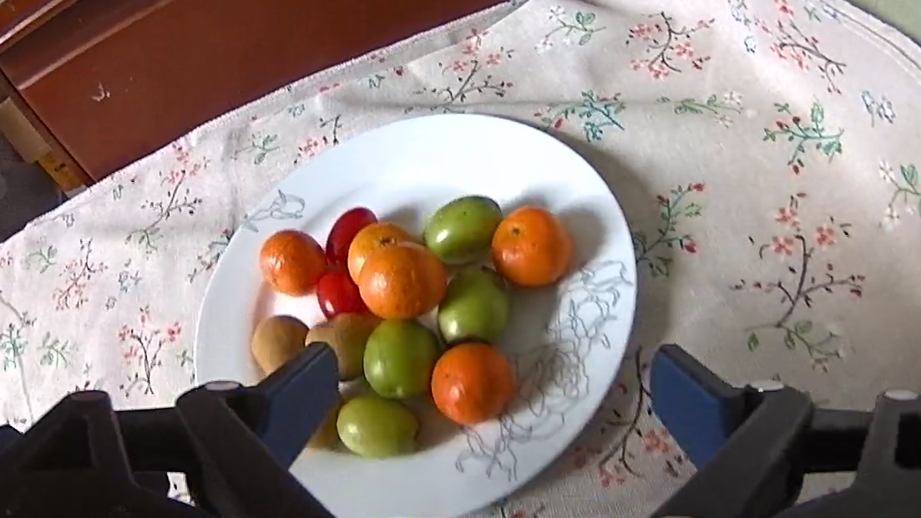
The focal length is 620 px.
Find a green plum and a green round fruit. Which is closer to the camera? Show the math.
Green plum: at (461, 228), depth ~ 25.2 cm
Green round fruit: at (401, 356), depth ~ 22.1 cm
Compare the depths: 22.1 < 25.2
Answer: green round fruit
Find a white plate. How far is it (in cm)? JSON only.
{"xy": [568, 333], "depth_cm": 23.2}
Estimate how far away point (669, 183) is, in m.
0.28
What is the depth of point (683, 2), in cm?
34.0
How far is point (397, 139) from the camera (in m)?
0.32
